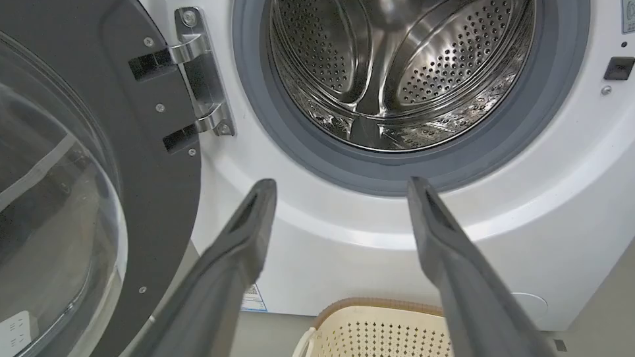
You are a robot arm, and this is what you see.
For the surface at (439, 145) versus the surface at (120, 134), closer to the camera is the surface at (120, 134).
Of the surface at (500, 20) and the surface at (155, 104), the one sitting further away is the surface at (500, 20).
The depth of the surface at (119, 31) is 10.5 inches.
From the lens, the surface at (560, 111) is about 12.2 inches away.
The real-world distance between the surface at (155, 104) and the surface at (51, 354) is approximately 8.8 inches.
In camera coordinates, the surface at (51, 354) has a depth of 10.9 inches.
